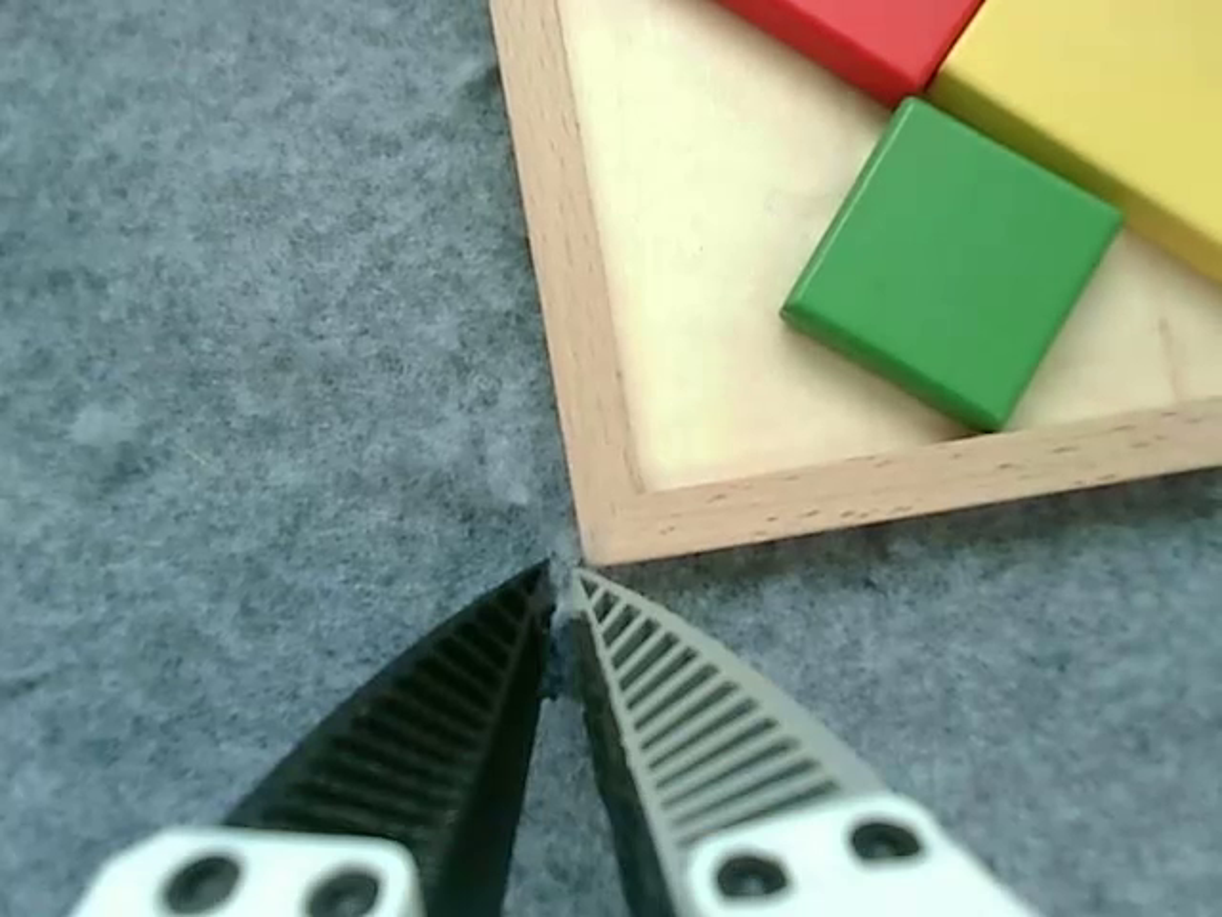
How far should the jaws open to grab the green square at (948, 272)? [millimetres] approx. 33 millimetres
